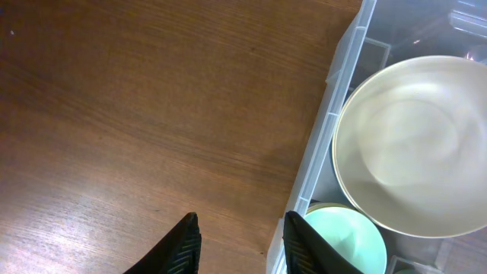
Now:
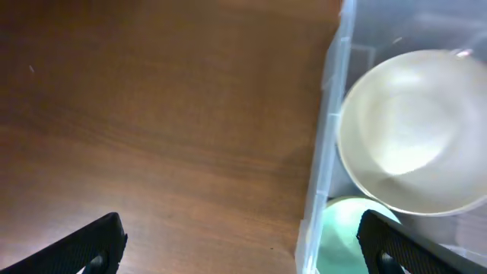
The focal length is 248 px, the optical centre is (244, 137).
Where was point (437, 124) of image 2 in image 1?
[443, 139]
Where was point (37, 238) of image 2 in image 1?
[14, 219]
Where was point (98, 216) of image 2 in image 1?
[80, 202]
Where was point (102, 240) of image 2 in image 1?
on the gripper
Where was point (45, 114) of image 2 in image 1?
[28, 88]
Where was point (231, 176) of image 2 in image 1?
[224, 172]
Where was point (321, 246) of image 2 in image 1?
hidden
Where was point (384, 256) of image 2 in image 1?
on the gripper
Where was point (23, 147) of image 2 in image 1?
[2, 121]
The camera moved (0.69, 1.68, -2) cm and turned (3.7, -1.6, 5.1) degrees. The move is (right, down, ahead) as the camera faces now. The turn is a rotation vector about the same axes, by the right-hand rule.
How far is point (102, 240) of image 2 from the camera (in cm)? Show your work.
In image 1: it moves with the camera, so can't triangulate
Depth by eye ≈ 8.1 cm
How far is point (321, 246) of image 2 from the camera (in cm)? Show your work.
In image 1: hidden, so can't triangulate
Depth by eye ≈ 35.1 cm
